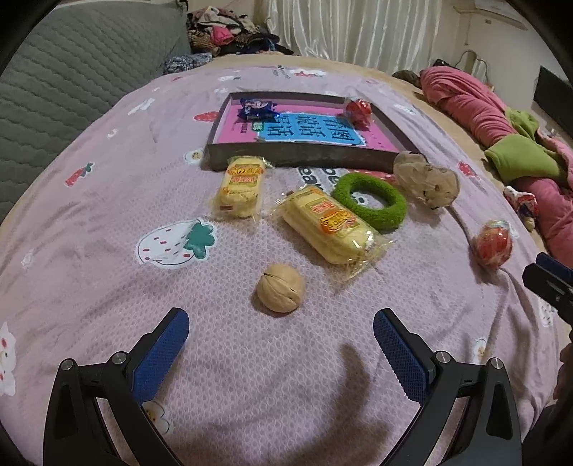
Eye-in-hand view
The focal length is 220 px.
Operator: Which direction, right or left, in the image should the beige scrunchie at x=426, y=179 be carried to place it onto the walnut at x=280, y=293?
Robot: Left
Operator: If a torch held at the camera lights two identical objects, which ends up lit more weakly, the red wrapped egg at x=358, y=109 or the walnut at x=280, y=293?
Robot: The red wrapped egg
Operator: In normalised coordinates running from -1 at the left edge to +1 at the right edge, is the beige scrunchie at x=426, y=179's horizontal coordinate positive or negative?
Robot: Positive
